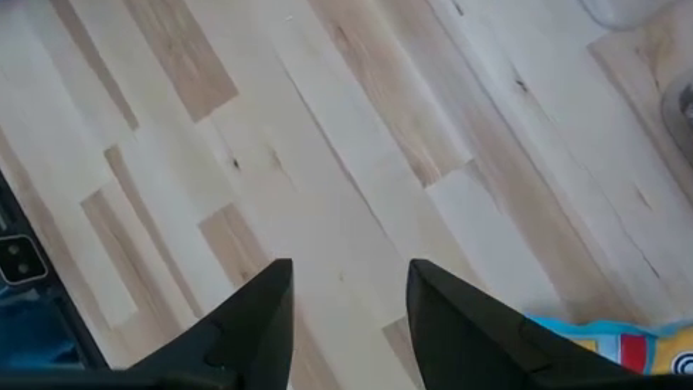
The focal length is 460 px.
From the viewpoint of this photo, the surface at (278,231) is 37.7 centimeters away.
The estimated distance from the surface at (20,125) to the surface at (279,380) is 43.4 centimeters.
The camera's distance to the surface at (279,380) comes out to 8.6 centimeters.
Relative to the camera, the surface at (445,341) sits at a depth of 8.3 centimeters.
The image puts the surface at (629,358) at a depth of 30.4 centimeters.
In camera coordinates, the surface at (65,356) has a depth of 39.1 centimeters.
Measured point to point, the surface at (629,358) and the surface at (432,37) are 26.1 centimeters apart.
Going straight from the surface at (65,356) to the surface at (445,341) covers 42.8 centimeters.
